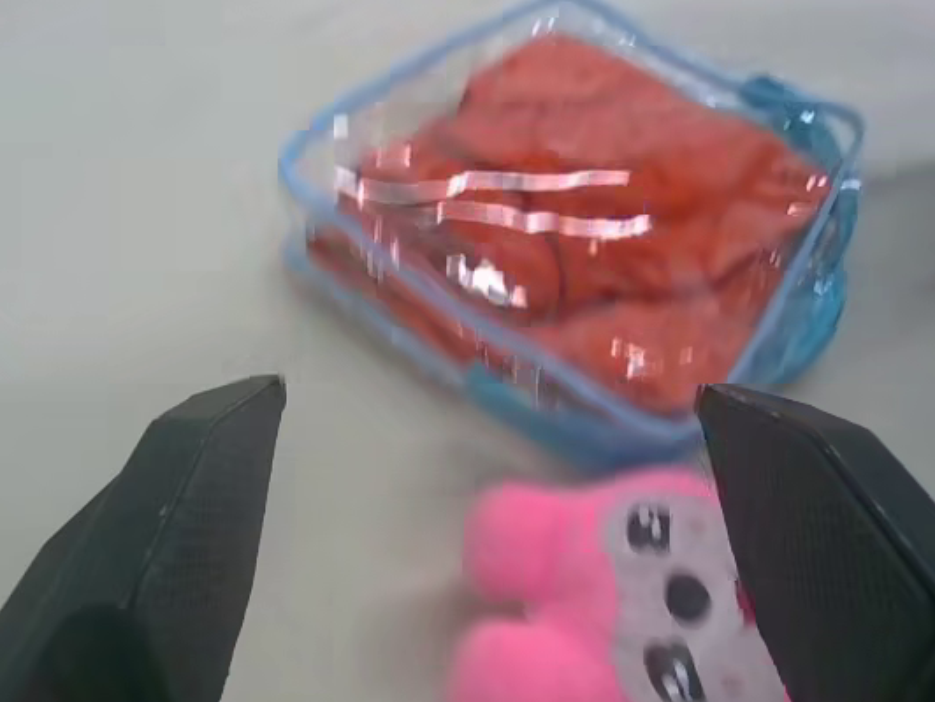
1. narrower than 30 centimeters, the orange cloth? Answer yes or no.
yes
